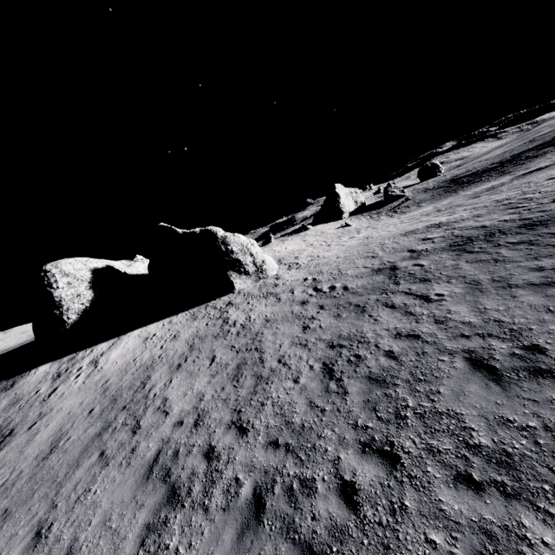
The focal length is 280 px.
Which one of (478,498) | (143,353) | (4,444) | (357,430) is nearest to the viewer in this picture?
(478,498)

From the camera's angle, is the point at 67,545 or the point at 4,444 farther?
the point at 4,444

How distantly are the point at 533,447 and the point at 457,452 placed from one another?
1.12 m

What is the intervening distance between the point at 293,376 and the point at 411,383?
379 centimetres

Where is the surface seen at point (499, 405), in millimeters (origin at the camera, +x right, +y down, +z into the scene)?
(4355, 2505, 5434)

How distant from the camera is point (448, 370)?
677 cm

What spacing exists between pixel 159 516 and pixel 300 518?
3.54 meters

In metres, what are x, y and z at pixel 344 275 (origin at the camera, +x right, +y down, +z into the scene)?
(4.16, -0.13, 17.16)

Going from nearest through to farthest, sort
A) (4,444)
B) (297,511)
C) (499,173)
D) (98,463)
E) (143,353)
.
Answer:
(297,511)
(98,463)
(4,444)
(143,353)
(499,173)

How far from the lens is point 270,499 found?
5.67 meters

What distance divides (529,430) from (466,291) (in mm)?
5767

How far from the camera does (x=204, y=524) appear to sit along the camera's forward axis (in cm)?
578

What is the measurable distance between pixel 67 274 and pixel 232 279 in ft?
41.2

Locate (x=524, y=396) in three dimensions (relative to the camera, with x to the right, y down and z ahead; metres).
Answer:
(4.79, 2.31, 5.39)

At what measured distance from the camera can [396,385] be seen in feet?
23.1

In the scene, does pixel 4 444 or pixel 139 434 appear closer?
pixel 139 434

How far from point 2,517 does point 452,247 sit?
20.2 metres

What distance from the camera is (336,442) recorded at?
6.26 metres

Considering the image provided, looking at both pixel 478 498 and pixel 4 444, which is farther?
pixel 4 444

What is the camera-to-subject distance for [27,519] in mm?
7973

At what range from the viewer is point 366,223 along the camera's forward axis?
164ft

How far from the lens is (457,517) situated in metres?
4.14

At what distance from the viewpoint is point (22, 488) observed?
942cm
